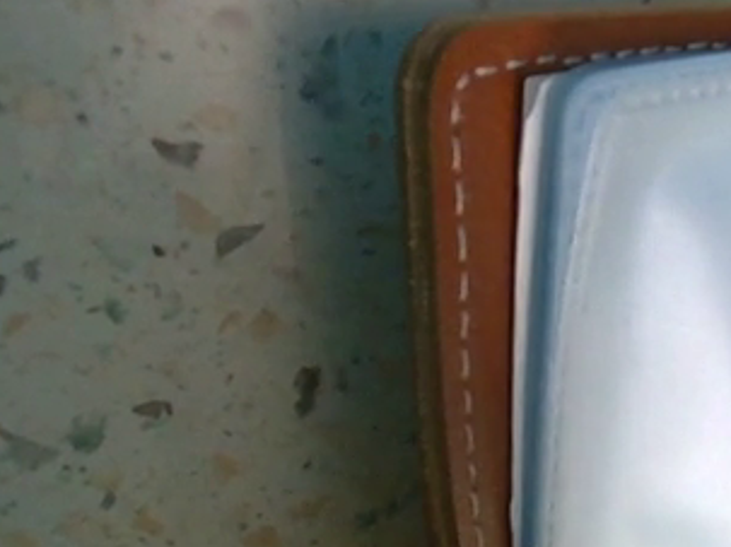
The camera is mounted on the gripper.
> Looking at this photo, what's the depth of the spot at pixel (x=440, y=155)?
6.4 centimeters from the camera.
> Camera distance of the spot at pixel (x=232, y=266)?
I'd estimate 7.3 centimeters.
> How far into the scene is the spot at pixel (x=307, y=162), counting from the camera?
About 7.3 centimeters from the camera.
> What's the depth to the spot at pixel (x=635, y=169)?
7.4 centimeters, roughly.
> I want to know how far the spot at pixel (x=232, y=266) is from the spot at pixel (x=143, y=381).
That's roughly 1.1 centimeters.
